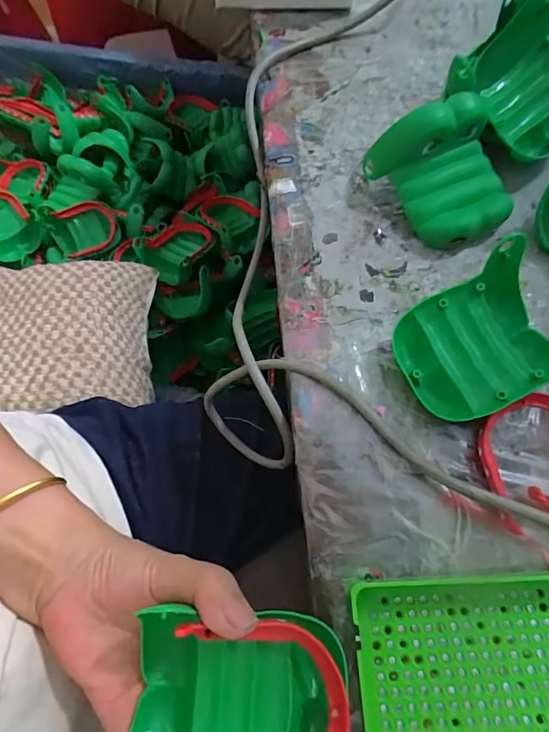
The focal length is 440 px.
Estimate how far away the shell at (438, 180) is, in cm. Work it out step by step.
Endpoints: (415, 109), (455, 247)
Actual size ≈ 9.9 cm
Size in the image = √((455 - 415)² + (247 - 109)²) = 144 px
Distance = focal length × actual size / size in the image = 440 × 9.9 / 144 = 30.2 cm
